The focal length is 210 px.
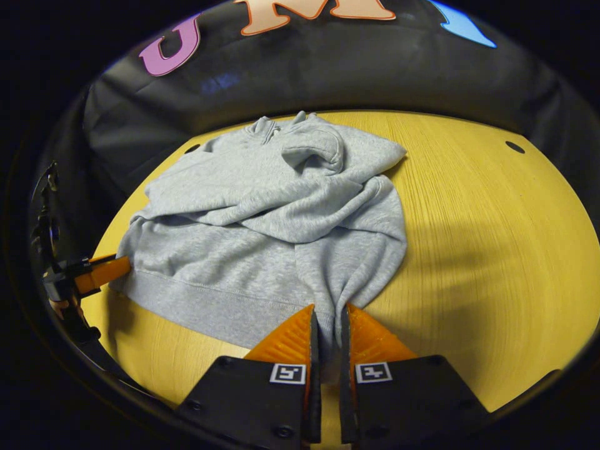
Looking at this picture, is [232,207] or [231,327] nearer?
[231,327]

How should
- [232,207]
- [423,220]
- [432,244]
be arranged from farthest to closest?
[232,207] → [423,220] → [432,244]

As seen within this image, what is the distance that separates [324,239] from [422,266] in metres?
0.096

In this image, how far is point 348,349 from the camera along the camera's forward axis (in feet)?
0.275

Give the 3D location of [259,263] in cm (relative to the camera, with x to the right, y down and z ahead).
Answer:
(-4.0, 4.1, 18.5)

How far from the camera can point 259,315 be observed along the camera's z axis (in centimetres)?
14.9

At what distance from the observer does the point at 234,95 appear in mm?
450

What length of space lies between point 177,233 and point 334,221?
0.207 meters

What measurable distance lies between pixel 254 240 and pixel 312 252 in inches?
2.35

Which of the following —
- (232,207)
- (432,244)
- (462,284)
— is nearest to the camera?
(462,284)

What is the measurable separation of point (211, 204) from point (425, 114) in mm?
539

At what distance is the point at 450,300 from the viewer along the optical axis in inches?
4.81

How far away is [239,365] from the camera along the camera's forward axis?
0.215ft

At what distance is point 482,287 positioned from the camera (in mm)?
117

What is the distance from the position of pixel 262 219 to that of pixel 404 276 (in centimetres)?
14.5

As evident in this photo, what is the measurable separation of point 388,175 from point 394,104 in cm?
34.5

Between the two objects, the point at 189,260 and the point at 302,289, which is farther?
the point at 189,260

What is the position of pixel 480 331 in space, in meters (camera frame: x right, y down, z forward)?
(0.146, 0.103, 0.091)

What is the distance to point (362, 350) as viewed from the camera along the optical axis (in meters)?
0.080

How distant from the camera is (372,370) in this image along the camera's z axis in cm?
5.8

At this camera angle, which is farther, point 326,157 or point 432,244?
point 326,157

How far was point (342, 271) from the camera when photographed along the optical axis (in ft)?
0.522

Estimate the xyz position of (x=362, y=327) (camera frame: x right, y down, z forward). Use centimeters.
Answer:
(3.6, 7.1, 10.4)
